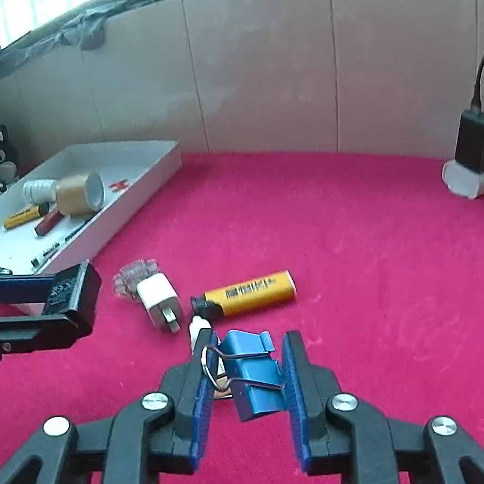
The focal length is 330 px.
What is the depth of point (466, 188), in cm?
32.2
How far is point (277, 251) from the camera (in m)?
0.30
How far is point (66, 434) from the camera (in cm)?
6.3
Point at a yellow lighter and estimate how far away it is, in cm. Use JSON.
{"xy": [268, 290], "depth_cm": 24.8}
